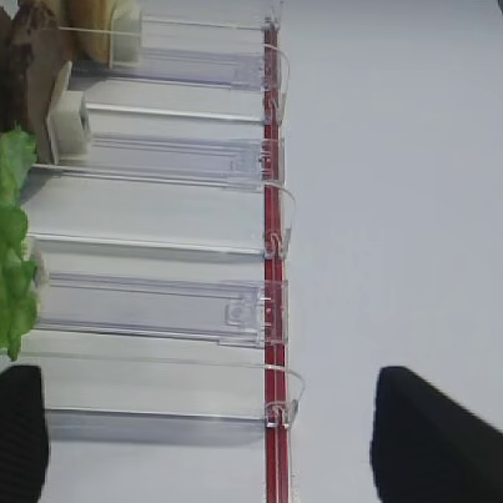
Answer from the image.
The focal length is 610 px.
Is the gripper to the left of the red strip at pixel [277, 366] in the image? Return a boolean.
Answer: True
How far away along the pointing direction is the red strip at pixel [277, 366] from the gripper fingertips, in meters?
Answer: 0.167 m.
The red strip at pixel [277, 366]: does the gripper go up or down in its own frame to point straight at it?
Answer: Down.
